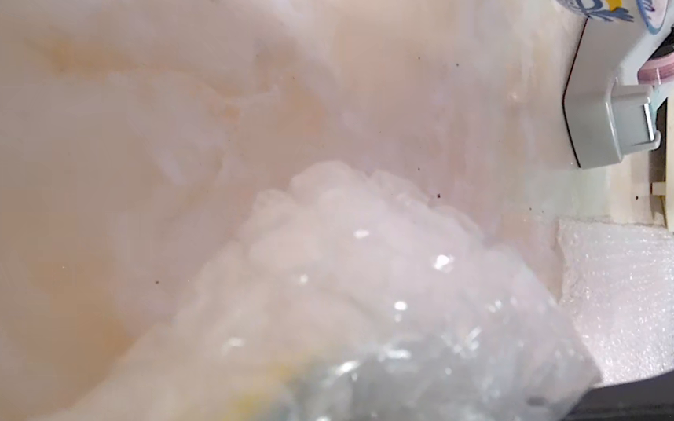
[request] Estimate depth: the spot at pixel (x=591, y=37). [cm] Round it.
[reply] 32 centimetres
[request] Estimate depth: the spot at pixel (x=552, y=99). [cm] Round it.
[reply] 29 centimetres
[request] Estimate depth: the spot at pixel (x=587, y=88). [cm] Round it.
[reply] 29 centimetres
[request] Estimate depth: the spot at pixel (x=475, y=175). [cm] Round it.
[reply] 21 centimetres
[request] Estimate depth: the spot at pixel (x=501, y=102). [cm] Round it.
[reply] 23 centimetres
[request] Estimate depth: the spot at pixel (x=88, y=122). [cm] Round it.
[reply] 10 centimetres
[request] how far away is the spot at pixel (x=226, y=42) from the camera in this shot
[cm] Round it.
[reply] 12 centimetres
